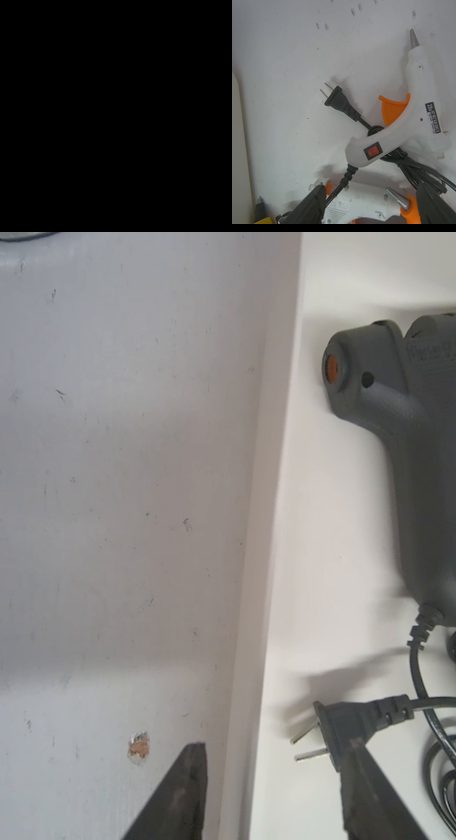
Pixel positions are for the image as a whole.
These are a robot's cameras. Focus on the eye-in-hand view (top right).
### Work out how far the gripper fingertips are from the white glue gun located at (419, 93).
99 millimeters

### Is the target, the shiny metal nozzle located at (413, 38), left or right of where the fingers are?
right

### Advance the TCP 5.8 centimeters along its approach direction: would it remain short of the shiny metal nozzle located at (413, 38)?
yes

